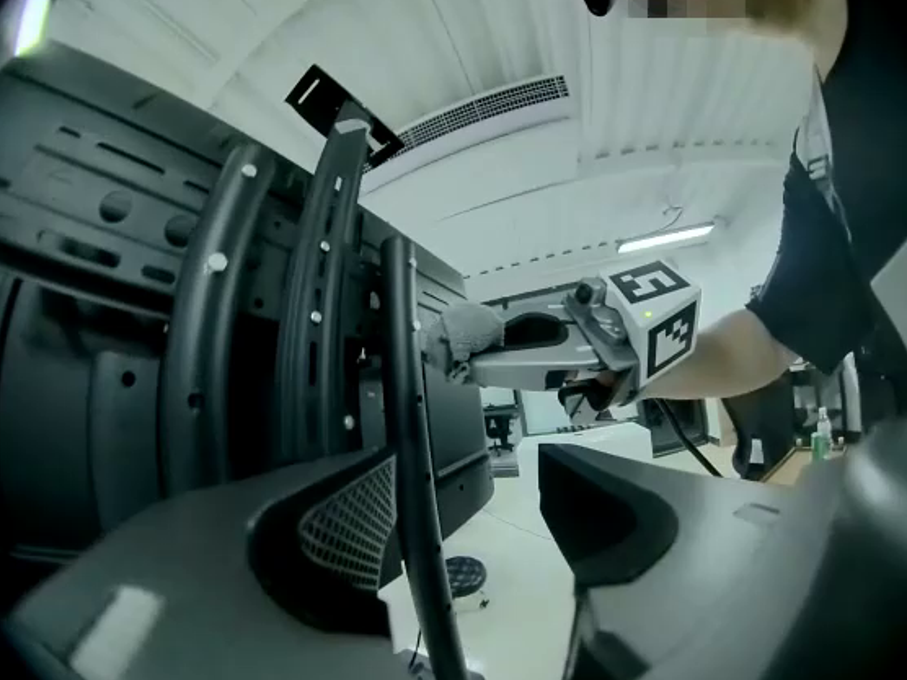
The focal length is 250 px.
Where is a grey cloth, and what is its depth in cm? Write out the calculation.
Pixel: (467, 330)
Edge pixels: (435, 365), (492, 309)
Size in the image = sqrt((492 - 435)**2 + (365 - 309)**2) = 80 px
True size ~ 5.9 cm
Distance = focal length * true size / size in the image = 250 * 5.9 / 80 = 18.4 cm
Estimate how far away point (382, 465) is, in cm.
7.8
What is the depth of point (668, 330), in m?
0.15
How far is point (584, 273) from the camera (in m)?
3.41
